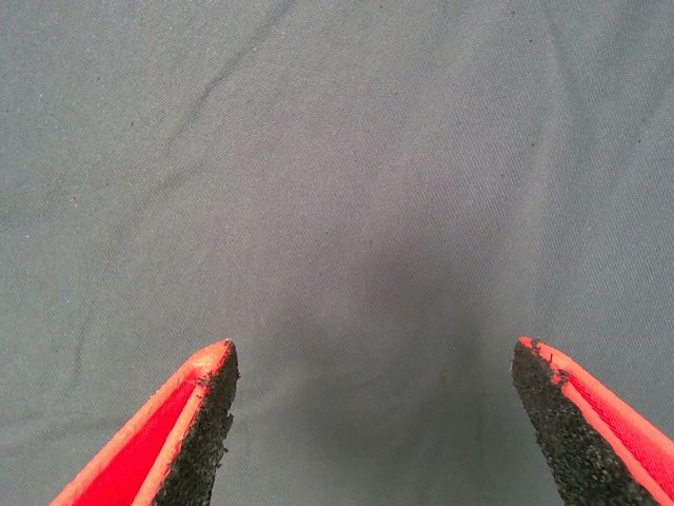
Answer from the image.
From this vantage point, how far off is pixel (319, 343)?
Roughly 161 millimeters from the viewpoint.
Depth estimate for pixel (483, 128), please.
Looks like 151 millimeters.
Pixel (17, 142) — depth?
Estimated at 146 millimeters.
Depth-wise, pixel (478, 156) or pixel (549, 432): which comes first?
Going with pixel (549, 432).
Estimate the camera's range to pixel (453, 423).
Its depth is about 167 millimeters.
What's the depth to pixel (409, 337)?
About 162 millimeters from the camera.
